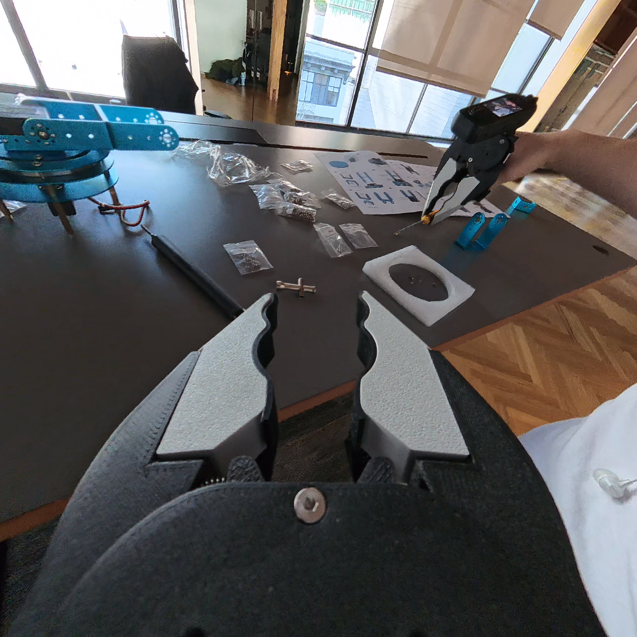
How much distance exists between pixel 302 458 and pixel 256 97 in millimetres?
3634

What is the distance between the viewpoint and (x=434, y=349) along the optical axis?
30.8cm

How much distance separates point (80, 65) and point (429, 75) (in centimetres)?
413.2

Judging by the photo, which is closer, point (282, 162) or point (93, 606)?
point (93, 606)

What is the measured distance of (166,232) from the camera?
0.332 meters

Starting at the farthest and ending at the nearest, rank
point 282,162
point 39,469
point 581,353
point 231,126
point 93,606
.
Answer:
1. point 581,353
2. point 231,126
3. point 282,162
4. point 39,469
5. point 93,606

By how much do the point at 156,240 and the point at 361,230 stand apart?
0.295m

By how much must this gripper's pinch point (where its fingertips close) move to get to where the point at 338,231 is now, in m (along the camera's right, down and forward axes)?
(0.033, -0.125, 0.276)

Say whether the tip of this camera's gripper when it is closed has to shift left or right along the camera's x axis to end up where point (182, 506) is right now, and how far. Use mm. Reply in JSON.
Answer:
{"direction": "left", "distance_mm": 25}

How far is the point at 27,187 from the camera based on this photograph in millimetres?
249

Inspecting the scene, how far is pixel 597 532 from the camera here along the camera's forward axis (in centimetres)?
17.8

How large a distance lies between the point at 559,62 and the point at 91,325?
23.736 feet

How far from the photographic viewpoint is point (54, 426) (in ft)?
0.580

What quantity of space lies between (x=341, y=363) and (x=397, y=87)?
5040 mm

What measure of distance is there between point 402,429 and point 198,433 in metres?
0.051

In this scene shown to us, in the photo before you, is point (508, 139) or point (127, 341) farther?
point (508, 139)

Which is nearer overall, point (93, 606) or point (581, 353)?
point (93, 606)

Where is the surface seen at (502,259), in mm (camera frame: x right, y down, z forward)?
(333, -106, 484)

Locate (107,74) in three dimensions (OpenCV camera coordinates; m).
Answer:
(-1.963, -2.271, 2.484)

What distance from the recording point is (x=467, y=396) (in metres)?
0.076

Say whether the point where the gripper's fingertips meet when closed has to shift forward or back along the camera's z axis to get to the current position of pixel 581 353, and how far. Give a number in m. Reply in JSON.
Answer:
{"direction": "forward", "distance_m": 1.998}

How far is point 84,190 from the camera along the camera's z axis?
0.898 feet

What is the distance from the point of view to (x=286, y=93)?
3.000 meters

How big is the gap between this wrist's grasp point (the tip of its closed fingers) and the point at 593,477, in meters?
0.256

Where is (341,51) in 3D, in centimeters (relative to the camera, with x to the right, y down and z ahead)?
(27.8, -321.0, 321.8)

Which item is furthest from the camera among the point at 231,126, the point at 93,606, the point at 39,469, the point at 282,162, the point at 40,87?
the point at 40,87

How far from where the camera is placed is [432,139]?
4773 millimetres
